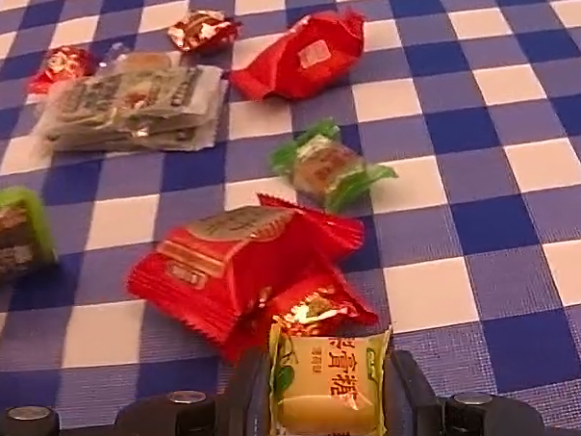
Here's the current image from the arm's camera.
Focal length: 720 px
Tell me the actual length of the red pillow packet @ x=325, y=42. 0.060m
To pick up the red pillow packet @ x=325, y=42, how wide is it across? 0.029m
